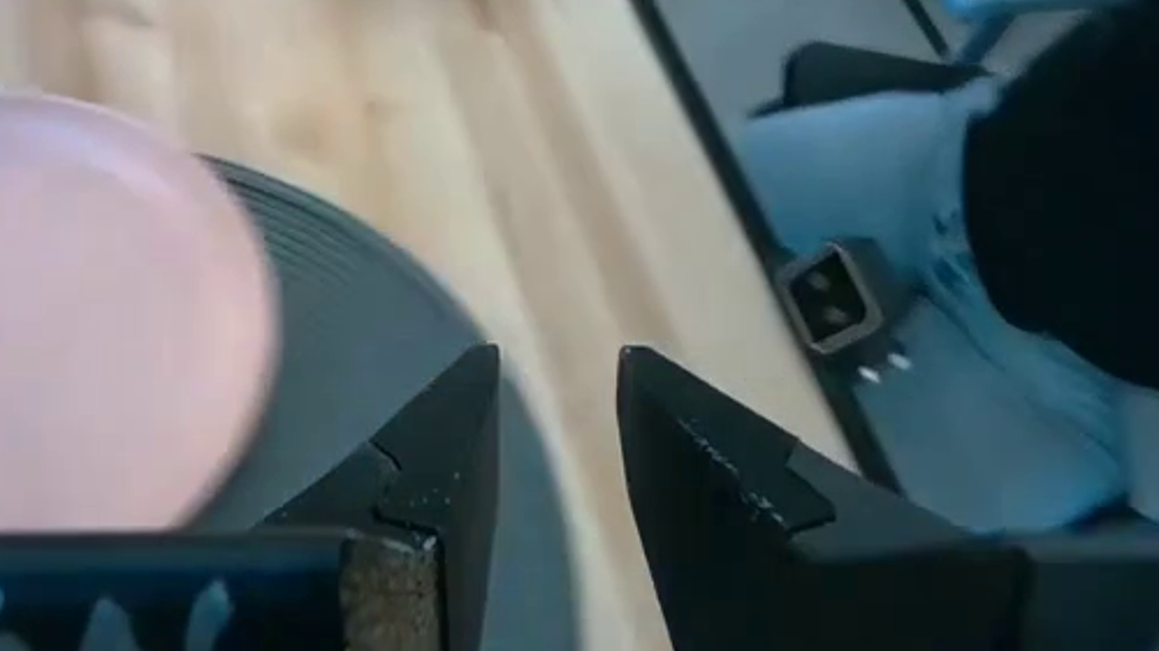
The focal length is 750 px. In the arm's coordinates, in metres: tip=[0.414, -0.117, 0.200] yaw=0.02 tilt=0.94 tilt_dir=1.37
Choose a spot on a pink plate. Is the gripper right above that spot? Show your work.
Pink plate: pixel (10, 293)
Spot straight below the gripper: (367, 576)
Error right in the picture ≈ -0.144 m
Error up in the picture ≈ 0.092 m
Picture right, in the arm's axes = (cos(yaw), sin(yaw)) = (cos(0.02), sin(0.02)) = (1.000, 0.020)
Picture up, in the arm's axes = (-sin(yaw), cos(yaw)) = (-0.020, 1.000)
Move = error right * picture right + error up * picture up = -0.144 * (1.000, 0.020) + 0.092 * (-0.020, 1.000) = (-0.146, 0.089) m
Target = tip + move = (0.414, -0.117) + (-0.146, 0.089) = (0.268, -0.028) m
Distance to move = sqrt((-0.146)^2 + 0.089^2) = 0.171 m
Lined up (within 0.02 m)? 0.171 >= 0.02, so no
